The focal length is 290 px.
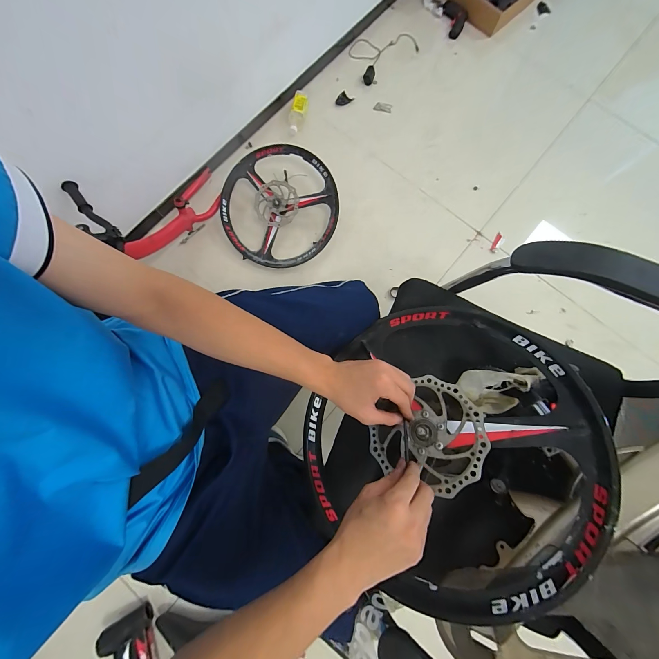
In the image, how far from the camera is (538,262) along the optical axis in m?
0.374

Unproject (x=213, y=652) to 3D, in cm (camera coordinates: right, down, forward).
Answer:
(-10.4, 28.8, 25.6)

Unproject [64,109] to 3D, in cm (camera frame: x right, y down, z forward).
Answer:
(-60.9, -50.7, 66.1)

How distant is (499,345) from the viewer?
444 millimetres

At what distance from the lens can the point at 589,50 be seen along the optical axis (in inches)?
50.01

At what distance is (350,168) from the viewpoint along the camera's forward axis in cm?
110.4

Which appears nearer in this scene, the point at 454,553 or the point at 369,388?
the point at 369,388

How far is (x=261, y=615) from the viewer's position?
273mm

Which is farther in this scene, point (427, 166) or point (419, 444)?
point (427, 166)

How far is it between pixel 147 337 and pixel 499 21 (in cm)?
186.2

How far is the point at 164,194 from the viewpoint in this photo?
3.126ft

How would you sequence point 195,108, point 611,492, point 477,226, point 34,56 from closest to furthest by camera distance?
point 611,492 < point 34,56 < point 195,108 < point 477,226

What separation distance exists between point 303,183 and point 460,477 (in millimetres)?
1090

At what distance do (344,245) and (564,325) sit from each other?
796 millimetres

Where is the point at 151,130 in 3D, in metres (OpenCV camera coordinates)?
(-0.484, -0.542, 0.781)

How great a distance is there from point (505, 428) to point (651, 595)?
0.660 feet

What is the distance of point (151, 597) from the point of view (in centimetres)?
83.6

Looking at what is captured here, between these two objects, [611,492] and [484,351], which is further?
[484,351]

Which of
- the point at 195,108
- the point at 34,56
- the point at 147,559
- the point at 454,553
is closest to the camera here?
the point at 147,559

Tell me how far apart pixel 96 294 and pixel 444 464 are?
1.576 feet

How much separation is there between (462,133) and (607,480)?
1.304 metres

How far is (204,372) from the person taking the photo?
0.443m

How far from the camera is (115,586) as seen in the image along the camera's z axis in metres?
0.852
